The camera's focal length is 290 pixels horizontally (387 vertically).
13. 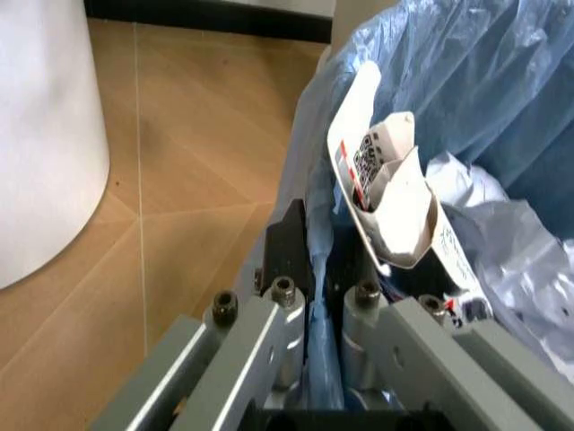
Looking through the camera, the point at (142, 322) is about 41.0cm away.
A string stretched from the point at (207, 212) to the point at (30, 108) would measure 27.0cm.
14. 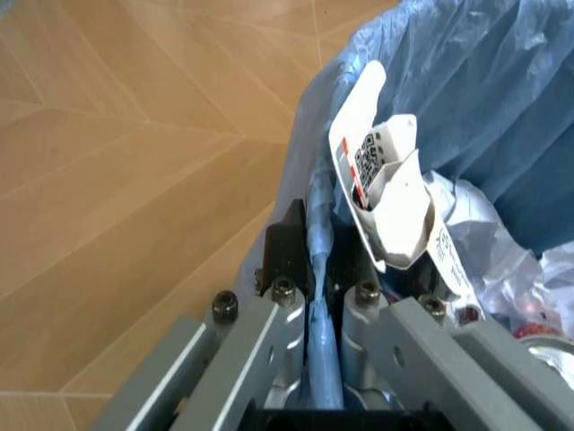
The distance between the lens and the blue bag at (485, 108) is 19.2cm.
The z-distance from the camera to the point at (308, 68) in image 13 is 81.6cm.
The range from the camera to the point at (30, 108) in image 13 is 28.7cm.
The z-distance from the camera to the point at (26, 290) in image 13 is 38.5cm.
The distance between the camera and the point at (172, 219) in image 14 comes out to 50.6cm.
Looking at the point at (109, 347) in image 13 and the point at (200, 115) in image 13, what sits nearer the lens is the point at (109, 347) in image 13.
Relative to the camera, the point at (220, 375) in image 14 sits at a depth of 6.7cm.
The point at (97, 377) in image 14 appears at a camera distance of 37.8cm.
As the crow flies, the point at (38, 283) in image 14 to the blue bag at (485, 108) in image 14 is 56.4cm.
